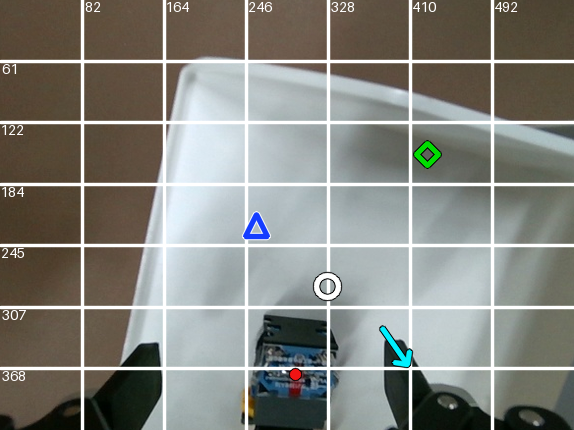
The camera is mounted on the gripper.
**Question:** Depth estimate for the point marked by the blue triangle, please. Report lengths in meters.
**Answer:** 0.187

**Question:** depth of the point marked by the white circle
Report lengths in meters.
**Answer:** 0.193

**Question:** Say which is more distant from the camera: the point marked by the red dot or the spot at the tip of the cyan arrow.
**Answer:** point marked by the red dot

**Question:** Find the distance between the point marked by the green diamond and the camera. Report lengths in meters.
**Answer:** 0.176

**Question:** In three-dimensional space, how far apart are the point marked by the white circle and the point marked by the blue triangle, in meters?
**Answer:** 0.048

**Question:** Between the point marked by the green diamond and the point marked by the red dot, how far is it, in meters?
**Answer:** 0.116

